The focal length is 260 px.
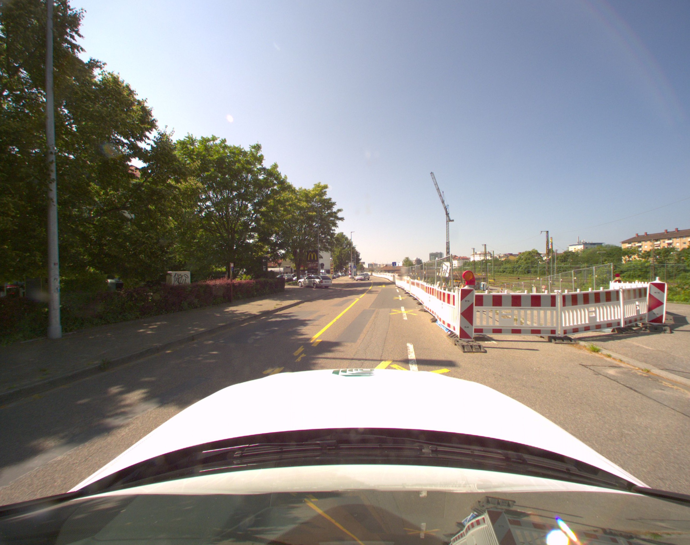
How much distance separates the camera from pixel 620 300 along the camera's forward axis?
634 centimetres

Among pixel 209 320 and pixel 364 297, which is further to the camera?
pixel 364 297

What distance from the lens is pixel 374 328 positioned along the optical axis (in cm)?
705

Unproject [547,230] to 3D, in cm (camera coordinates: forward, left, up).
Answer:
(6041, -4633, 937)

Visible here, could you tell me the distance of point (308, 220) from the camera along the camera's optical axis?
33024mm

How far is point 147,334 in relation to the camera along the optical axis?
6.71 metres

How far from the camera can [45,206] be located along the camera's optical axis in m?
6.04

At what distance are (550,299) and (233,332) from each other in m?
7.88

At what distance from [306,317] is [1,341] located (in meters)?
6.96

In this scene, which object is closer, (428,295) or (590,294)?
(590,294)

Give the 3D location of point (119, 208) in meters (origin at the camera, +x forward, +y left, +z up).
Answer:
(9.06, 8.07, 2.17)

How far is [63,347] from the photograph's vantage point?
5.36 metres

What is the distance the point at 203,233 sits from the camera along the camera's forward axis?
27.0m

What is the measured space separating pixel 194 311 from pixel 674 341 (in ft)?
45.8

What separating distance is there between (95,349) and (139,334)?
1.37 m

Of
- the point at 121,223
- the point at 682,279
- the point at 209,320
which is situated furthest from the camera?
the point at 682,279

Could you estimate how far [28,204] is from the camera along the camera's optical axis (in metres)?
5.55

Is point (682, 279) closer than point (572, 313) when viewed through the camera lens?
No

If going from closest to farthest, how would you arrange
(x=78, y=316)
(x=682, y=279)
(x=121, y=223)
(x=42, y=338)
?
(x=42, y=338), (x=78, y=316), (x=121, y=223), (x=682, y=279)

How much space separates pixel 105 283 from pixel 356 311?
12946 mm

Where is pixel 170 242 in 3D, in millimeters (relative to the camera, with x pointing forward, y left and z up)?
(8842, 6150, 965)

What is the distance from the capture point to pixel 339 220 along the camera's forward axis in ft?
120

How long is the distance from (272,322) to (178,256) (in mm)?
4622
